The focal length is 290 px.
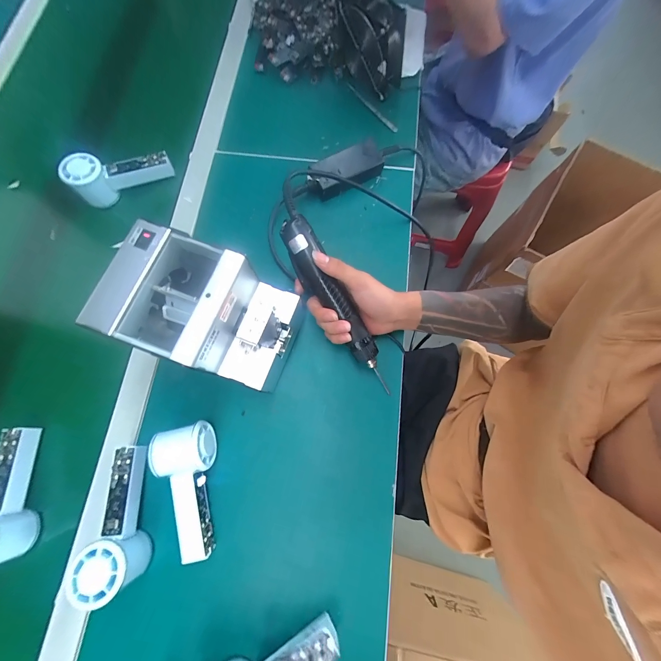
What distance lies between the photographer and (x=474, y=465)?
449 mm

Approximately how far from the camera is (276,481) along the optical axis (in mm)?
399

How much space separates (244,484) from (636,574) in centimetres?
37.4

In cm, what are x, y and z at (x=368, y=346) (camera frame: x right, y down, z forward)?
(4.9, 2.1, 36.8)

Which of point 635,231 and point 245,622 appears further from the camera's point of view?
point 245,622

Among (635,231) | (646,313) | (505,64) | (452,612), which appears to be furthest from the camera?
(452,612)

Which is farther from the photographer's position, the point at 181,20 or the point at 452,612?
the point at 181,20

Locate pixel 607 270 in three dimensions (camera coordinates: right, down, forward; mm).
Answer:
(250, -54, 258)

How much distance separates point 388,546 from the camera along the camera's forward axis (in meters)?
0.379

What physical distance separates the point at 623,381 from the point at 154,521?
1.673ft

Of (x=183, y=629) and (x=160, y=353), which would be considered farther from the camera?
(x=183, y=629)

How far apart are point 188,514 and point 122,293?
0.856 ft

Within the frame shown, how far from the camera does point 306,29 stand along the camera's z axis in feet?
1.697

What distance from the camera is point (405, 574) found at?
85.1 cm

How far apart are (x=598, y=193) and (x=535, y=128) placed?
235mm

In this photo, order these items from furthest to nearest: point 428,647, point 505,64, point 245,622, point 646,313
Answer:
point 428,647
point 505,64
point 245,622
point 646,313

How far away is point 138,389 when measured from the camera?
0.383 metres

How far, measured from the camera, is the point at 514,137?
0.665 meters

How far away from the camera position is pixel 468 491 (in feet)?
1.469

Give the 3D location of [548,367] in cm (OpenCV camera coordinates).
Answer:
(28.1, 4.8, 36.9)

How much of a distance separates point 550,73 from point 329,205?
49.5 centimetres

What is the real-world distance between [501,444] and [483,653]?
0.595 meters

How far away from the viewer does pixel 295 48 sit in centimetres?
52.3
